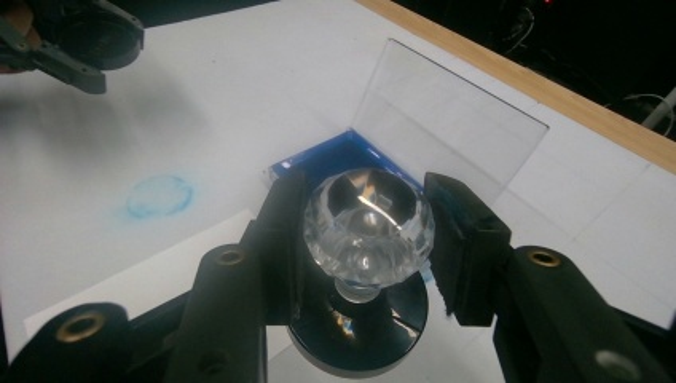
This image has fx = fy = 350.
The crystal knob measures 0.031 meters across.
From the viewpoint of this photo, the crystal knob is 0.083 meters away.
